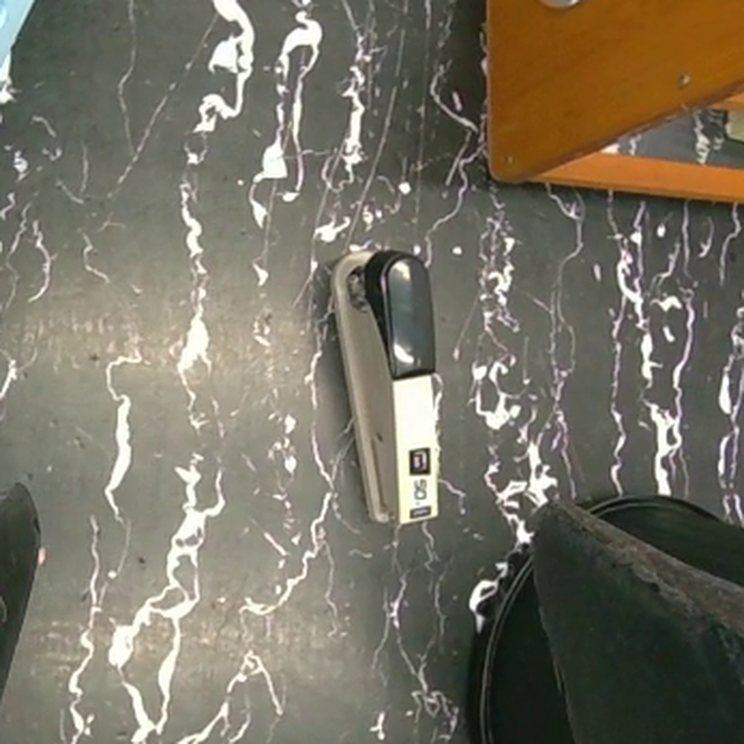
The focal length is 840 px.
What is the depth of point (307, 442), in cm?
46.9
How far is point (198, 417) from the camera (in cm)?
44.8
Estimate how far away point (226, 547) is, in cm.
45.4
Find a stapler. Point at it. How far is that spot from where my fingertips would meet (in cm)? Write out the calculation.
Where the fingertips would meet: pixel (281, 509), depth ≈ 14.9 cm
Stapler: pixel (380, 288), depth ≈ 42.1 cm
Forward = object depth − fingertip depth = 42.1 − 14.9 = 27.2 cm
Right of the fingertips ≈ 4.6 cm
Down from the fingertips ≈ -7.6 cm
Total distance = √(forward² + right² + down²) = √(27.2² + 4.6² + (-7.6)²) = 28.6 cm
